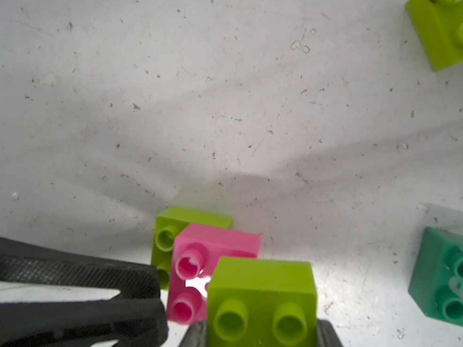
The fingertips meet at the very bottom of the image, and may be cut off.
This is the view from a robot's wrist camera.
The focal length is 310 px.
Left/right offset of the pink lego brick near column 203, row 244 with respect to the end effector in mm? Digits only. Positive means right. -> -23
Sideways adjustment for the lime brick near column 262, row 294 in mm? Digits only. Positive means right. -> -1
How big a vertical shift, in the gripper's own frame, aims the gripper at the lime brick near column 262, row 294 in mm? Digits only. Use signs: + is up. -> +17
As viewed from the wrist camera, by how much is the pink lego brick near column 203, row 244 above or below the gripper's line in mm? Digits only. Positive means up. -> +9
